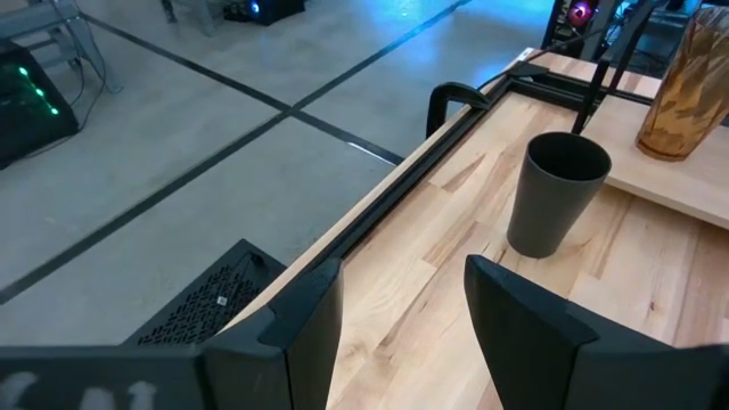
Q1. Along the approach vector, what's the offset from the TCP to the black cup at pixel (565, 166)?
A. 29.8 cm
B. 51.9 cm
C. 90.5 cm
D. 17.1 cm
A1. A

Q2. Which way is the black cup at pixel (565, 166), left or right of the gripper jaws?
A. right
B. left
A2. A

